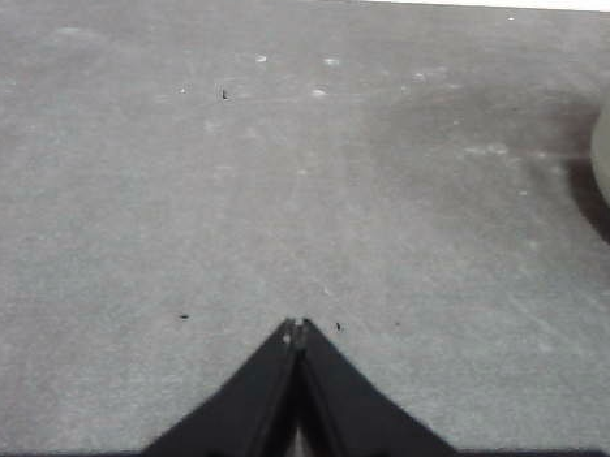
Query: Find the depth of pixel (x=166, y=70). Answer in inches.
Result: approximately 19.7 inches
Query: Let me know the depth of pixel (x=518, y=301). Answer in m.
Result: approximately 0.300 metres
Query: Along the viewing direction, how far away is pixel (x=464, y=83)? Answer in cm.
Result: approximately 51.4 centimetres
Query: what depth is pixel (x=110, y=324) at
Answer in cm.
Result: approximately 26.8 centimetres
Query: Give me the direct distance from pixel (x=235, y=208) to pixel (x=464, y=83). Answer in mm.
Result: approximately 271 millimetres
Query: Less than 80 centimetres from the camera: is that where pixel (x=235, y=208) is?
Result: yep
